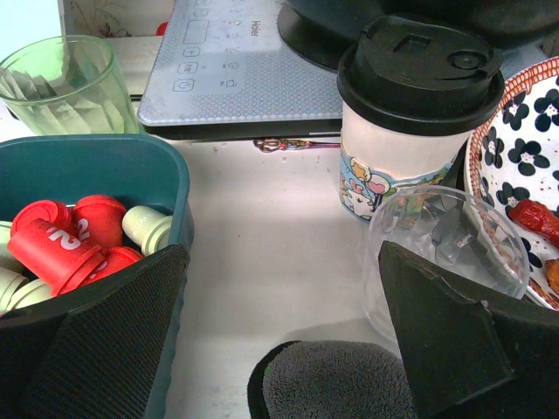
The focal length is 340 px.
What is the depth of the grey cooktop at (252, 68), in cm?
30.5
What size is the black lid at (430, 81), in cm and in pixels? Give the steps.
True size ≈ 8.6 cm
Edges: (345, 53), (497, 103)
Size in the image = √((497 − 345)² + (103 − 53)²) = 160 px
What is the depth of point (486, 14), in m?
0.199
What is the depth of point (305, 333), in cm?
21.7
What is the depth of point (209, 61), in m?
0.311
